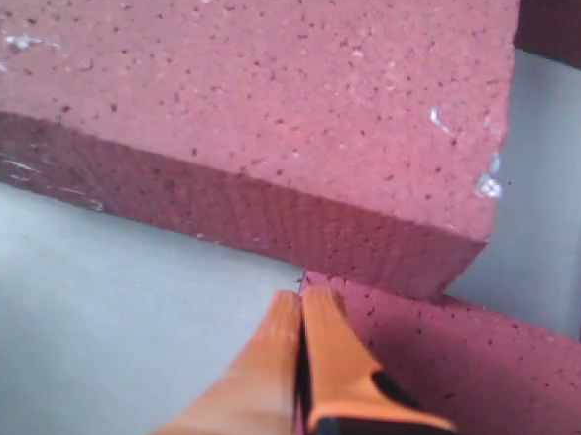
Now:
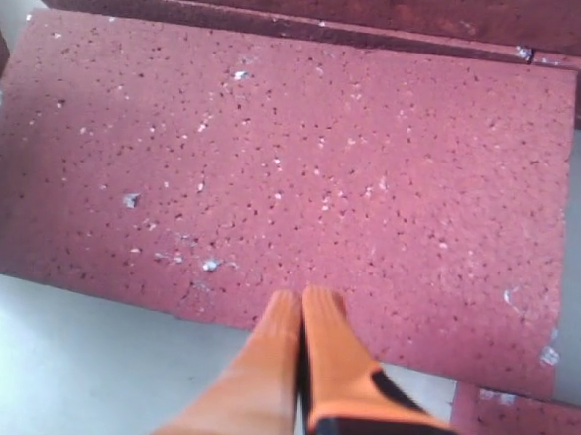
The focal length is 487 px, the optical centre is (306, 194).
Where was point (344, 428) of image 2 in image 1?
on the gripper
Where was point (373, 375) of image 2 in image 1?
on the gripper
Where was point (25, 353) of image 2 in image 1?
out of view
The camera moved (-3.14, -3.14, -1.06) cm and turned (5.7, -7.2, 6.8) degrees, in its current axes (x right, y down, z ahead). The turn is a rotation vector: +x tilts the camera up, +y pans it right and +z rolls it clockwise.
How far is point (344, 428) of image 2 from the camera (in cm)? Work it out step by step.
Same point in image 1: it moves with the camera, so can't triangulate
Depth by eye ≈ 6.4 cm
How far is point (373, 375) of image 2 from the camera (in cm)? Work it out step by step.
Same point in image 1: it moves with the camera, so can't triangulate
Depth by eye ≈ 8.0 cm
